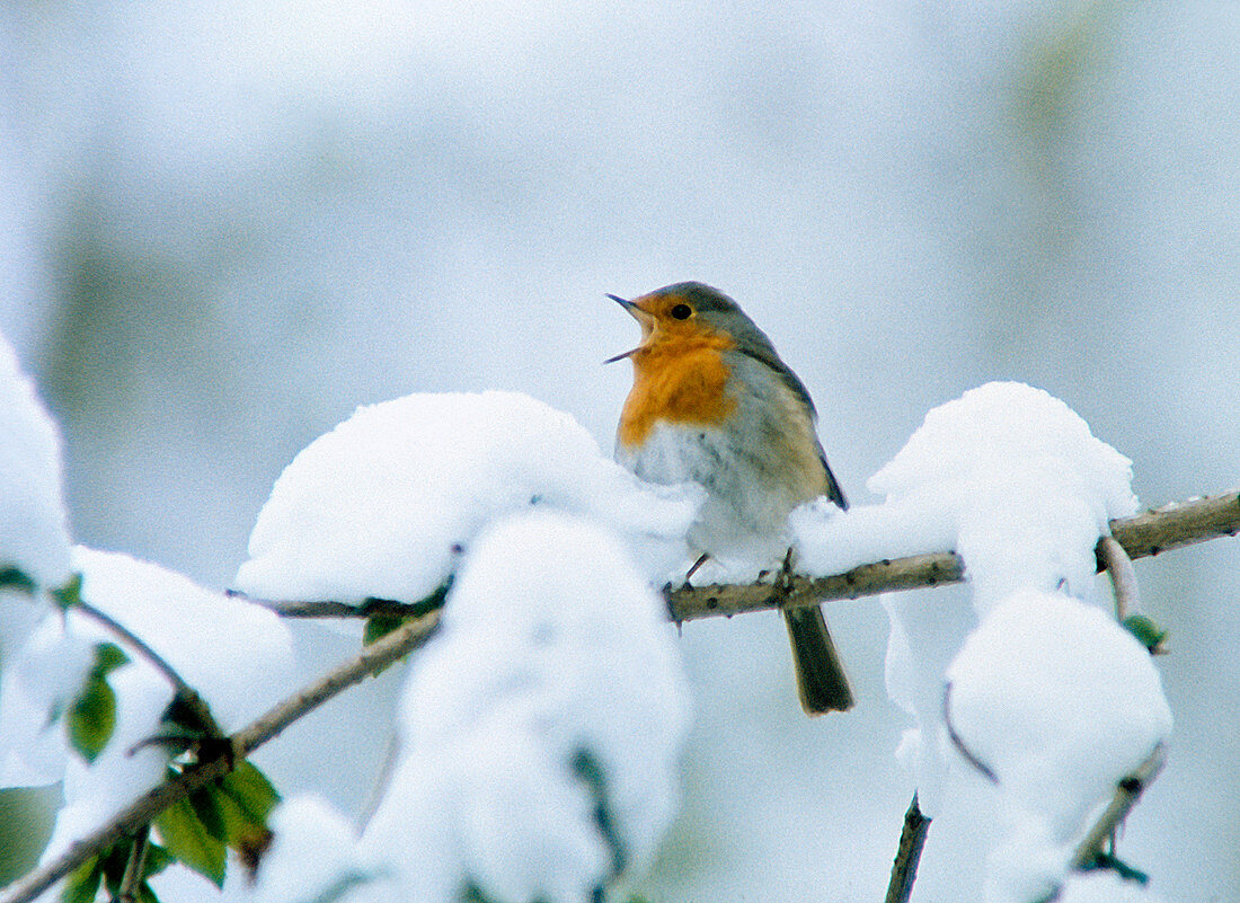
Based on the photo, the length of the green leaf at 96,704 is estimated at thirty-three millimetres.
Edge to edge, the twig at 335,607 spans five millimetres.
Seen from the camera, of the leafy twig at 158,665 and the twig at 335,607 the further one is the twig.
